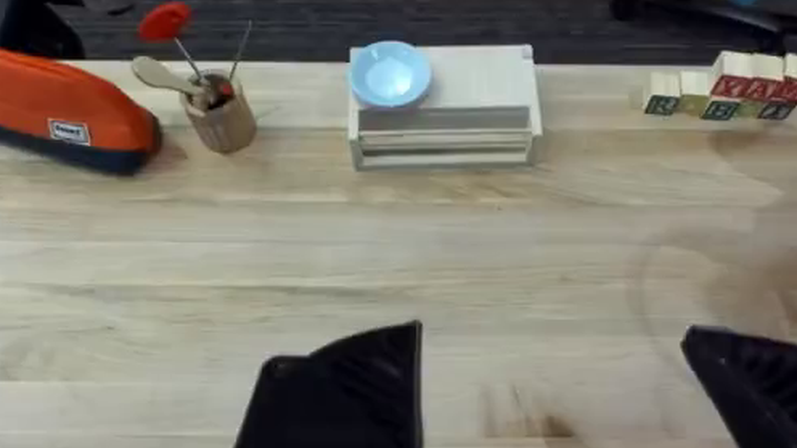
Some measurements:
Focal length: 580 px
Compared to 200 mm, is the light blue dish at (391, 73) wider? No
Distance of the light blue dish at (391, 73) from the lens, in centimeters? 57.0 cm
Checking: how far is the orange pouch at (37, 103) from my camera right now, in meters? 0.551 m
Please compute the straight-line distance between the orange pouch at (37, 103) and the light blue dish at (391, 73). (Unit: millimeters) 335 mm
